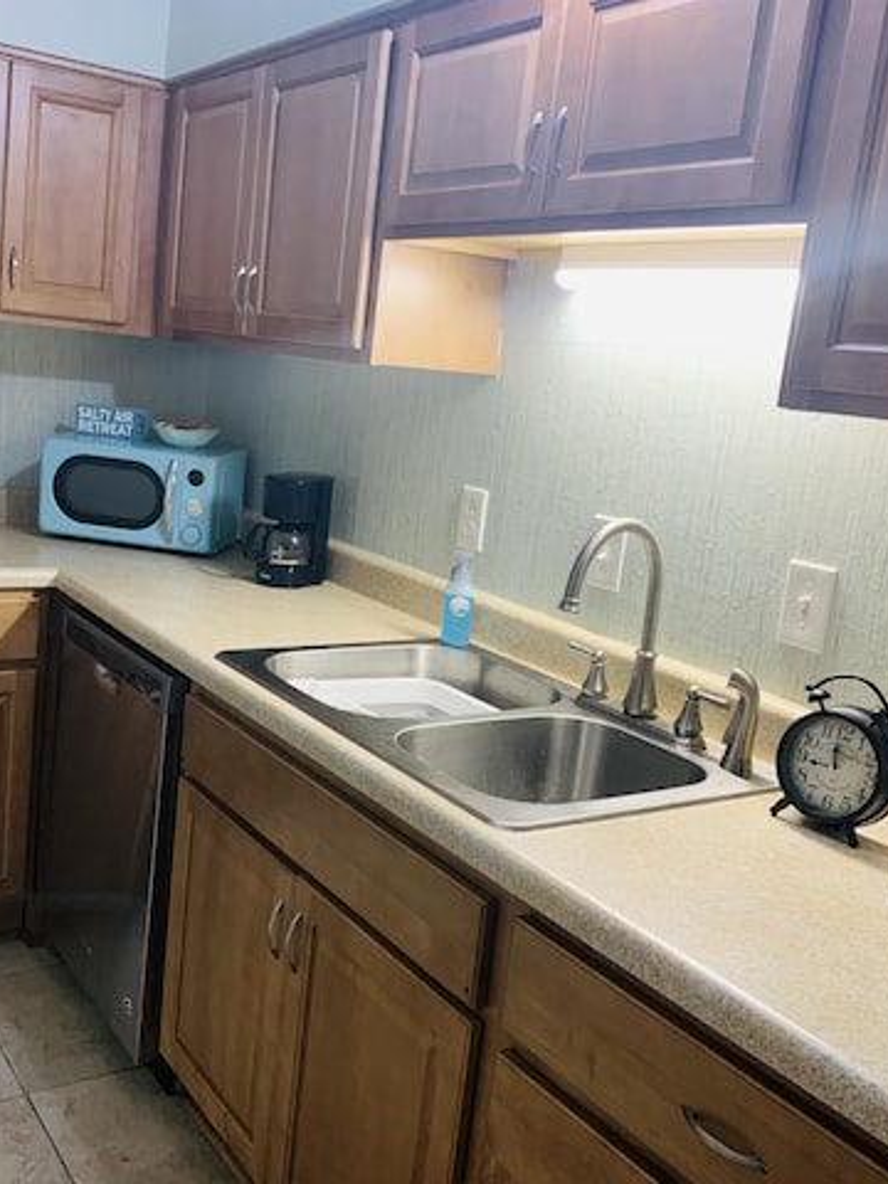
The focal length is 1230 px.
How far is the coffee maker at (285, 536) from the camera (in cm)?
267.8
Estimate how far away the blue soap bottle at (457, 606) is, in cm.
225.4
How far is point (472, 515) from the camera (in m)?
2.390
